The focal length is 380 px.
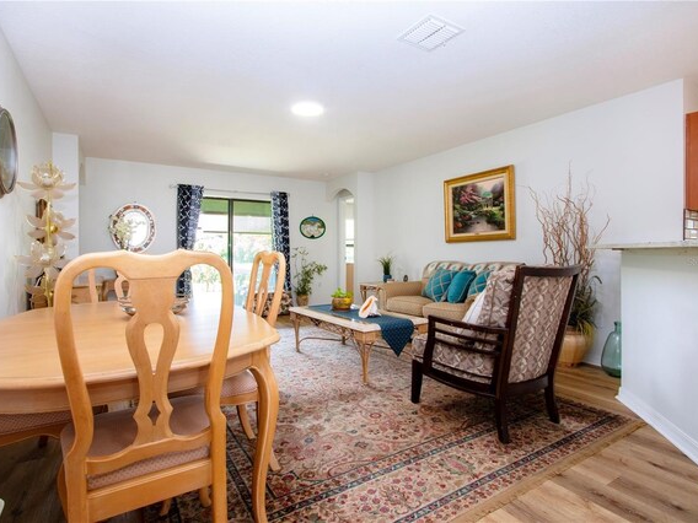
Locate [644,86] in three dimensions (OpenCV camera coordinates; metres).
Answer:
(2.44, -1.45, 3.19)

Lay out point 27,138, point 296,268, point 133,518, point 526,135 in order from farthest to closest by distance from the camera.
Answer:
point 296,268, point 526,135, point 27,138, point 133,518

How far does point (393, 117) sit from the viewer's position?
3.74 meters

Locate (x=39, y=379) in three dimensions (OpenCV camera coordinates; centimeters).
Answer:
(-73, 28, 87)

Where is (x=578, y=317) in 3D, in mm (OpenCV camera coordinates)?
(2086, 510, 3501)

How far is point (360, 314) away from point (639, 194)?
2.60m

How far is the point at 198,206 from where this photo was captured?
222 inches

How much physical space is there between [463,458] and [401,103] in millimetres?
2846

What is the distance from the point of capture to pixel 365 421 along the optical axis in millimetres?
2293

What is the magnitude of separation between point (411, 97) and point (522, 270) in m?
2.03

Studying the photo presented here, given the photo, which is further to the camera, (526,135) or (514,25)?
(526,135)

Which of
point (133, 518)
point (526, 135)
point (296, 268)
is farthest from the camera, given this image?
point (296, 268)

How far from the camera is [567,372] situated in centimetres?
333

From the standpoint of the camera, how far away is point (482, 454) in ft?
6.34

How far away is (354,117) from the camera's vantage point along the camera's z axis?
3712 millimetres

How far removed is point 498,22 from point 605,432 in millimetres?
2445

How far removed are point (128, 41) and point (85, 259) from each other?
224cm

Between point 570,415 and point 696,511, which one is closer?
point 696,511

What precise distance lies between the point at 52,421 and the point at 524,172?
4389mm

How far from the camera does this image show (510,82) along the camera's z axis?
10.0 ft

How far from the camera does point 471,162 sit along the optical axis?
4708 millimetres

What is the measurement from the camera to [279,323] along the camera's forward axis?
5.63 metres

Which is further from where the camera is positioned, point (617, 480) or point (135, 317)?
point (617, 480)
